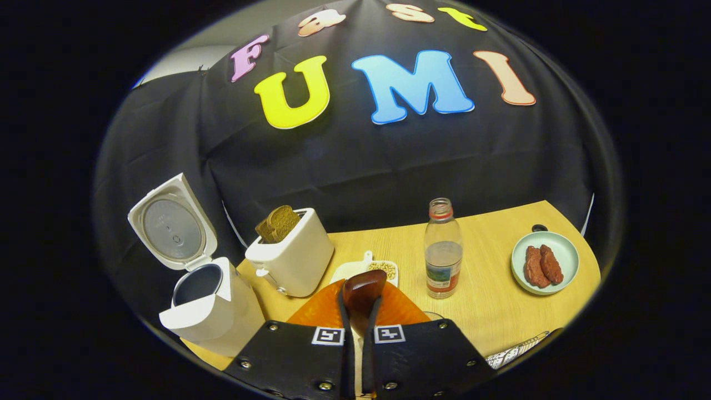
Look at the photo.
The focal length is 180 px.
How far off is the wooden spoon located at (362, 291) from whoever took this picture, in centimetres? around 9.8 centimetres
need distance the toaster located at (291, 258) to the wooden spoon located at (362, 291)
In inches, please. around 11.3 inches
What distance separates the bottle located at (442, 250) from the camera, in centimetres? around 22.9 centimetres
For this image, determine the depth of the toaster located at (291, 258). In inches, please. around 13.4 inches
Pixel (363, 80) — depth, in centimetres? around 47.6 centimetres
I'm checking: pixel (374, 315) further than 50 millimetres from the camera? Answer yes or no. yes
